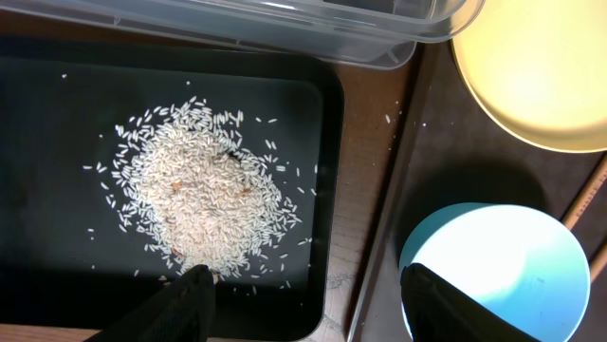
Depth-wise, along the approach, the black tray located at (57, 123) lies in front of the fingers by 0.143 metres.
To line up with the black tray located at (57, 123), the gripper must shift left.
In the gripper's own frame, the black tray located at (57, 123)'s up/down displacement from the approach line is 0.006 metres up.
